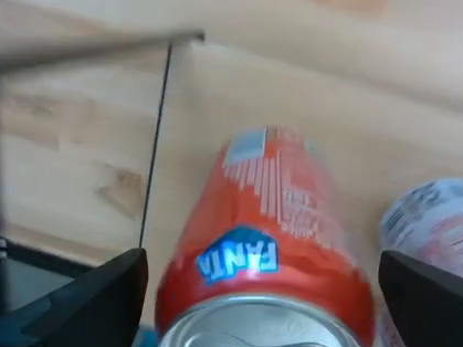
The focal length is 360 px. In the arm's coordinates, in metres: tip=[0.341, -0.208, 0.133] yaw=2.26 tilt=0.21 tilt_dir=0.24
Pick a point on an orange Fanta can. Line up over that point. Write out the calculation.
Orange Fanta can: at (261, 265)
Going straight down, the gripper lands at: (264, 265)
Error right in the picture ≈ -0.001 m
Error up in the picture ≈ 0.018 m
Picture right, in the arm's axes = (cos(yaw), sin(yaw)) = (cos(2.26), sin(2.26)) = (-0.636, 0.772)
Picture up, in the arm's axes = (-sin(yaw), cos(yaw)) = (-0.772, -0.636)
Move = error right × picture right + error up × picture up = -0.001 × (-0.636, 0.772) + 0.018 × (-0.772, -0.636) = (-0.013, -0.012) m
New position = tip + move = (0.341, -0.208) + (-0.013, -0.012) = (0.328, -0.220) m
Distance to move = √((-0.013)² + (-0.012)²) = 0.018 m
Lined up to begin with (within 0.02 m)? 0.018 < 0.02, so yes
